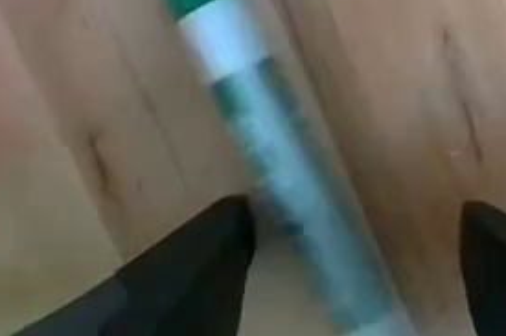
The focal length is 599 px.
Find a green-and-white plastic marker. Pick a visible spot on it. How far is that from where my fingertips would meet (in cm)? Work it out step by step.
Where the fingertips would meet: at (362, 234), depth ≈ 11.0 cm
Green-and-white plastic marker: at (247, 125), depth ≈ 9.0 cm
Ahead = object depth − fingertip depth = 9.0 − 11.0 = -2.0 cm
Right of the fingertips ≈ -1.9 cm
Down from the fingertips ≈ -2.0 cm
Straight-line distance = √(ahead² + right² + down²) = √((-2.0)² + (-1.9)² + (-2.0)²) = 3.4 cm
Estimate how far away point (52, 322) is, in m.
0.062
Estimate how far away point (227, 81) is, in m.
0.089
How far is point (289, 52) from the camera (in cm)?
9.0
